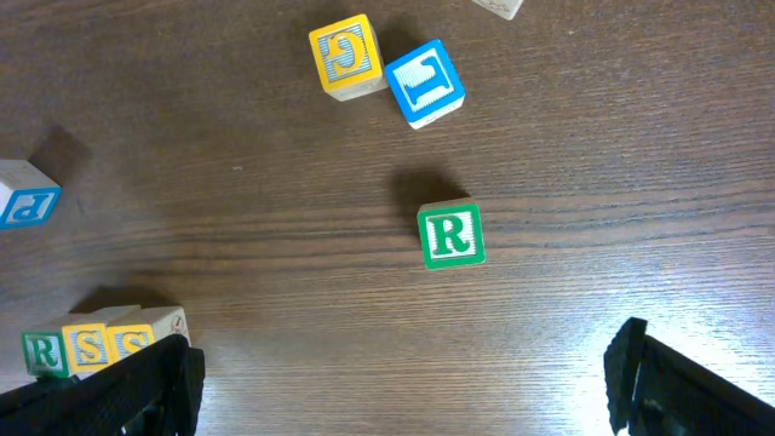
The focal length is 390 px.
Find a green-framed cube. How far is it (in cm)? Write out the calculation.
Position in the image: (451, 218)
Edge pixels: (446, 202), (456, 267)
Span in pixels = √((456 - 446)² + (267 - 202)²) = 66 px
Real span ≈ 3.3 cm
Depth = focal length × real span / span in pixels = 390 × 3.3 / 66 = 19.5 cm
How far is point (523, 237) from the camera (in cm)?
22.1
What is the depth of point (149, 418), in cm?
7.9
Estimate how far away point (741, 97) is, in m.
0.197
